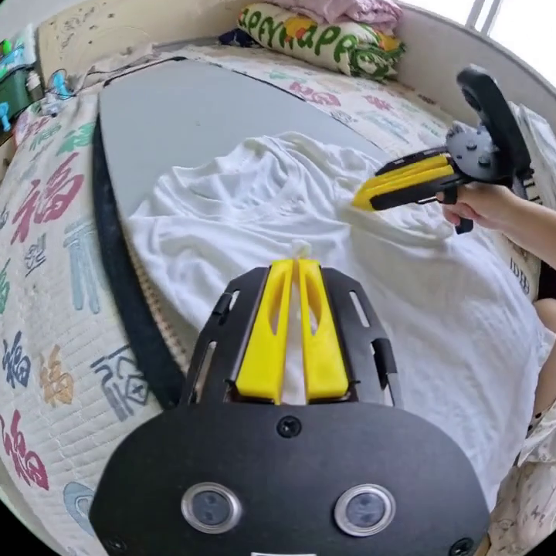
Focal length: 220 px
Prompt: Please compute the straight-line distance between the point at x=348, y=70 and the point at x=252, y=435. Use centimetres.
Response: 146.4

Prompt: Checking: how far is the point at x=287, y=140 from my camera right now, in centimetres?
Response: 36.2

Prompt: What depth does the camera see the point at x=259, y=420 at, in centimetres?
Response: 5.1

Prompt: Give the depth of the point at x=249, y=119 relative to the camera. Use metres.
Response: 0.411

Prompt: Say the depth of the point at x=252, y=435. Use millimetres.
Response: 48

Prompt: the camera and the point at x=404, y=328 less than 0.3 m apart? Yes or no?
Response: yes

